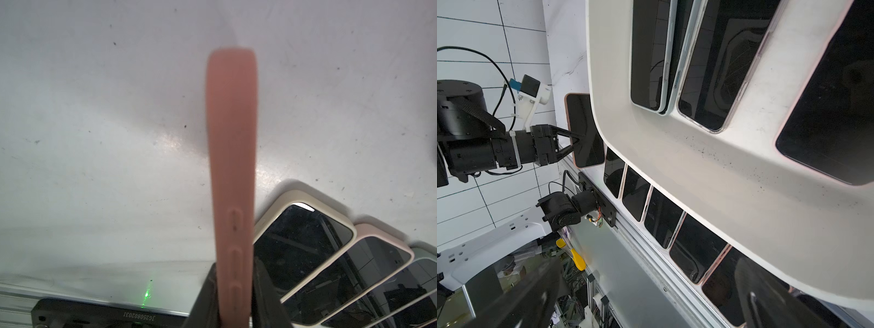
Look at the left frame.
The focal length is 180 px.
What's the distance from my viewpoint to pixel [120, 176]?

around 12.9 centimeters

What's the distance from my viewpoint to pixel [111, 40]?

around 9.1 centimeters

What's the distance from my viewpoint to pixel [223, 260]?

around 5.7 centimeters

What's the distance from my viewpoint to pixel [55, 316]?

around 20.2 centimeters

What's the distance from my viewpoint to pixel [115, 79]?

around 9.9 centimeters

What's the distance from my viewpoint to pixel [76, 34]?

around 9.0 centimeters

